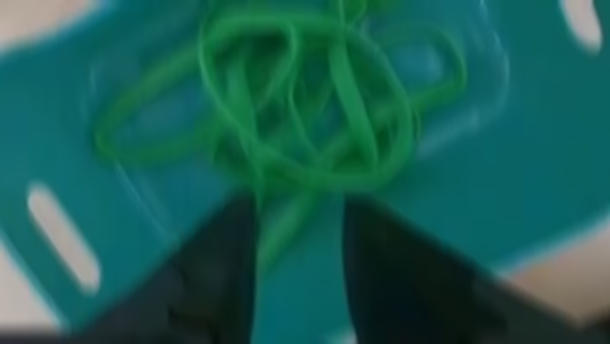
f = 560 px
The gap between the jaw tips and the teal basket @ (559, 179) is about 78 millimeters.
